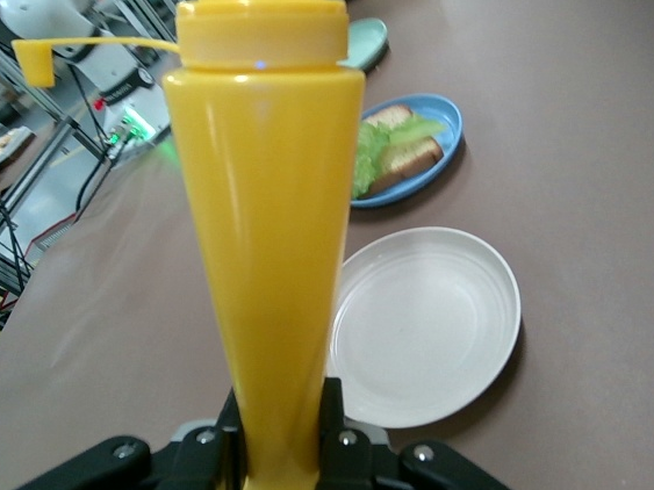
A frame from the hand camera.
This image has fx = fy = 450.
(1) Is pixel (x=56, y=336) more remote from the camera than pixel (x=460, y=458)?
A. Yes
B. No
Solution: A.
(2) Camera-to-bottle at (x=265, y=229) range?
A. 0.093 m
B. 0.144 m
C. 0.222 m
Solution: A.
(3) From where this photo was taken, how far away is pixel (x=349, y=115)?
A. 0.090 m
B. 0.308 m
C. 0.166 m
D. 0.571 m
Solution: A.
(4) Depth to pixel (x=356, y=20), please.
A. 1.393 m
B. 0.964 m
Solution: B.
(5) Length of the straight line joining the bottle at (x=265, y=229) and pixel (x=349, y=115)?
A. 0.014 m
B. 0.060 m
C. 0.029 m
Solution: C.
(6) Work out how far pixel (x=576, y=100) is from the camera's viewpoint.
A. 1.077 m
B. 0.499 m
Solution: B.
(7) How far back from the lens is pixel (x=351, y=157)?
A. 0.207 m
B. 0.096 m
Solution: B.
